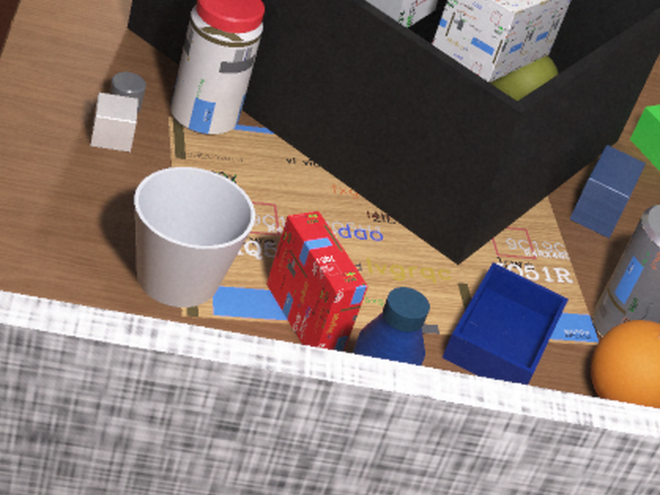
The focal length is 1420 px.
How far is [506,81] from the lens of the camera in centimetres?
137.0

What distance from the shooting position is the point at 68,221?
1157mm

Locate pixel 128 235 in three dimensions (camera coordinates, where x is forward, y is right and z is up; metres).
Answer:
(1.161, -0.161, 0.010)

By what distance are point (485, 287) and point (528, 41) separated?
0.840ft

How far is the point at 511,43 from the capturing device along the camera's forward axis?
1.280m

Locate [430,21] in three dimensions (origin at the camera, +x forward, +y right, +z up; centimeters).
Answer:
(150.6, 10.7, 24.0)

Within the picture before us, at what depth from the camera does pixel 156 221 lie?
1131 millimetres

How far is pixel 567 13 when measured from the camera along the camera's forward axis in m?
1.395

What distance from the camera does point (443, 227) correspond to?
48.18 inches

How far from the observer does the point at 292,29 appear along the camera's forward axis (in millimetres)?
1236

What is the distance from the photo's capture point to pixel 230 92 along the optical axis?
1244mm

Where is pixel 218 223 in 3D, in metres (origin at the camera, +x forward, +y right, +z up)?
(1.137, -0.088, 0.019)

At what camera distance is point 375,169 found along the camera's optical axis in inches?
48.99
